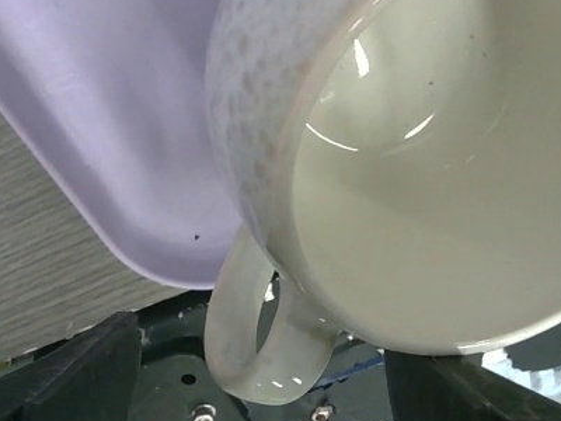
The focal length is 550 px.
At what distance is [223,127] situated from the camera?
0.354 ft

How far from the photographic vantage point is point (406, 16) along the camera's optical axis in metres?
0.150

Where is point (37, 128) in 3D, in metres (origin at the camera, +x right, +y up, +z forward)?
(-0.071, 0.024, 0.162)

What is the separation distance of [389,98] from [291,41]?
3.02 inches

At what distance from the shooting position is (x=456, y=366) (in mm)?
103

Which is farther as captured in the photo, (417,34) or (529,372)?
(529,372)

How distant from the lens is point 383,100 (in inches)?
6.37

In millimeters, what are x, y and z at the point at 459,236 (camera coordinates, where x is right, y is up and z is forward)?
(45, -7, 139)

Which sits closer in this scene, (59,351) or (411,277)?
(59,351)

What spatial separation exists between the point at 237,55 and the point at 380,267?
2.38 inches

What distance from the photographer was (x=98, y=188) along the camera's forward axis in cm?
17.7

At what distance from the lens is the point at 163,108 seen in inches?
6.62

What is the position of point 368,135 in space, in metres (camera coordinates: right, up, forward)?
(0.026, 0.022, 0.166)

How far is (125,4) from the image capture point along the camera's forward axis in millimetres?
153

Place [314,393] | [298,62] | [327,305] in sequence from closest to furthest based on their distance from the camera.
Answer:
1. [298,62]
2. [327,305]
3. [314,393]

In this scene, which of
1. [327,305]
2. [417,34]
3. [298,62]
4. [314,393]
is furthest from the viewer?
[314,393]

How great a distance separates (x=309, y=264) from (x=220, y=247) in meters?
0.094

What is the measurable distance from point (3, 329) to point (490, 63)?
0.620ft

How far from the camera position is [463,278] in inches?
5.08

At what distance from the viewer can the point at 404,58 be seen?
0.511 feet

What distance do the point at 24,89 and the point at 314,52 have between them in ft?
0.354

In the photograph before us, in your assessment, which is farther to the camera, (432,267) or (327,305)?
(432,267)

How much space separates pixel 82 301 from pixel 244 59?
0.137 meters
